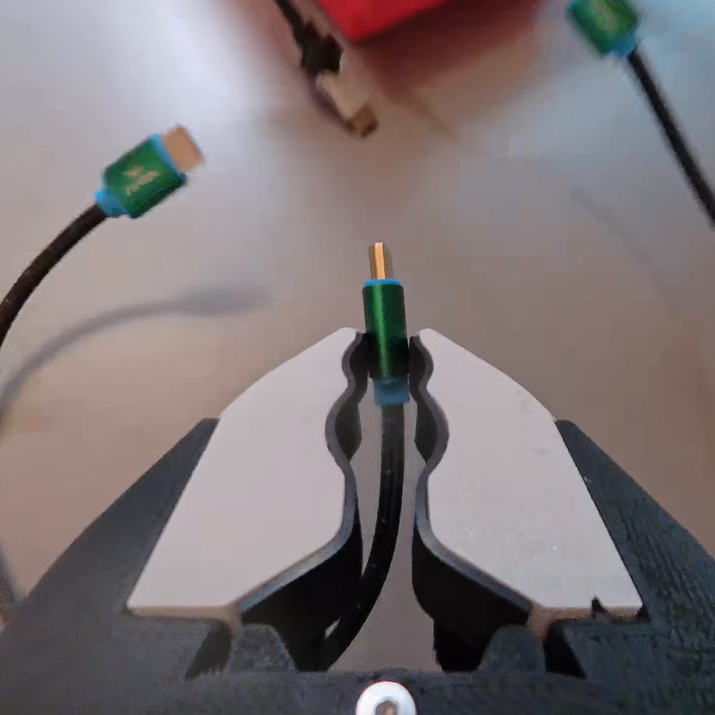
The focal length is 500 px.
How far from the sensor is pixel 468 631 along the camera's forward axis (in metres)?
0.07

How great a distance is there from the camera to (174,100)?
10.74 inches

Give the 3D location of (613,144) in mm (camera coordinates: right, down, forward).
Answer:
(160, -130, 304)

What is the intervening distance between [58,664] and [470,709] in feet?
0.15

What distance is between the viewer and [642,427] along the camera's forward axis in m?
0.26

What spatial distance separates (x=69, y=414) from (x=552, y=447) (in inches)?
8.23

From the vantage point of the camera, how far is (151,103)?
271mm

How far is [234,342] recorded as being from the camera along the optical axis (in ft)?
0.79

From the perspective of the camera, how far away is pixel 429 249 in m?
0.27

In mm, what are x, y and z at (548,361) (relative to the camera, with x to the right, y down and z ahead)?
(102, 3, 259)

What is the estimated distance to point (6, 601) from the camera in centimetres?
20.1

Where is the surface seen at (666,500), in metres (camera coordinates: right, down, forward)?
(0.159, 0.074, 0.245)

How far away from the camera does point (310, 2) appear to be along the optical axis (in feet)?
0.99

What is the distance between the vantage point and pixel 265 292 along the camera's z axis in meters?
0.25
